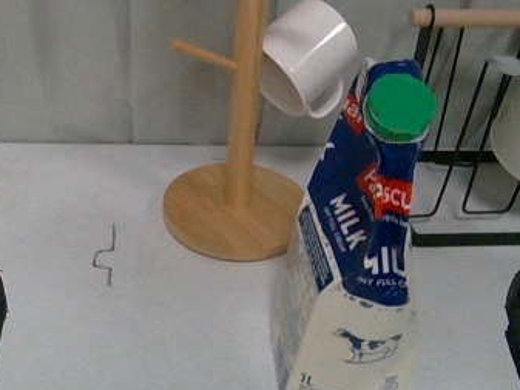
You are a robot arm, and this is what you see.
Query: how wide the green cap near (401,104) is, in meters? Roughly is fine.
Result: approx. 0.03m
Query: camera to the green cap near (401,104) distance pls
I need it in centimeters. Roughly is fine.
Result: approx. 28cm
